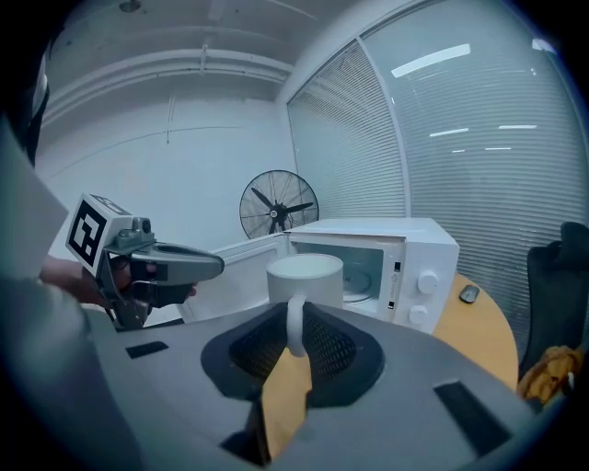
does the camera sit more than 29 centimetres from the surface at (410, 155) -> yes
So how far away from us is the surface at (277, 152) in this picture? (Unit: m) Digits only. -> 1.587
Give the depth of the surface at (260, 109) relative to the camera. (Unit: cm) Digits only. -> 143.3
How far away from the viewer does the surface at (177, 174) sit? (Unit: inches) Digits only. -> 43.8
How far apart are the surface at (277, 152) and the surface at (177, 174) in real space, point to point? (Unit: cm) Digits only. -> 117.6
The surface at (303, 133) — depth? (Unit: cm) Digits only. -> 123.5
